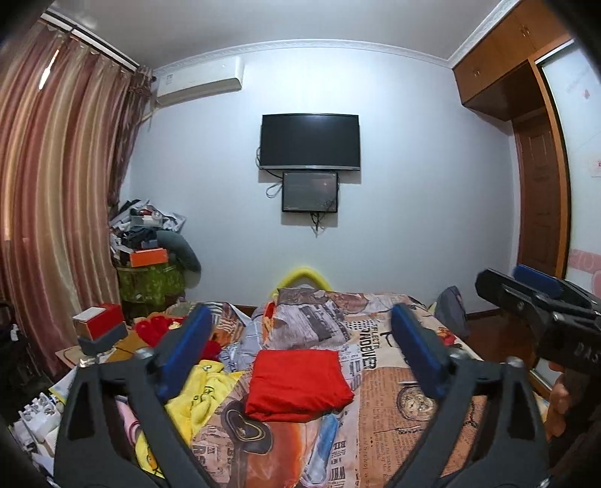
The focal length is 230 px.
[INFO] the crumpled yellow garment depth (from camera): 42 cm.
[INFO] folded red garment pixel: (299, 379)
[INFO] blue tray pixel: Blue tray not found.
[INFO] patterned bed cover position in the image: (394, 398)
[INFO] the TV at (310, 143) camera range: 150 cm.
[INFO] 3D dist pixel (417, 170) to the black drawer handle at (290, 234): No black drawer handle in this image.
